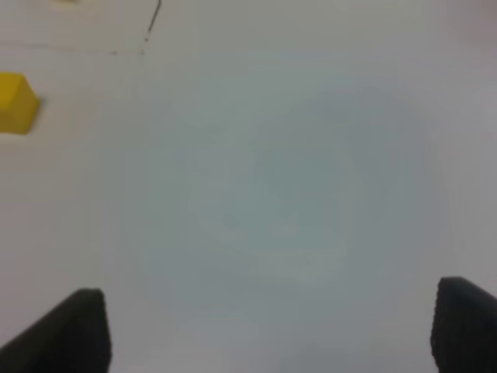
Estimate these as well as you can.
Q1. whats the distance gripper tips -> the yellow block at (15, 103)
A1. 36 cm.

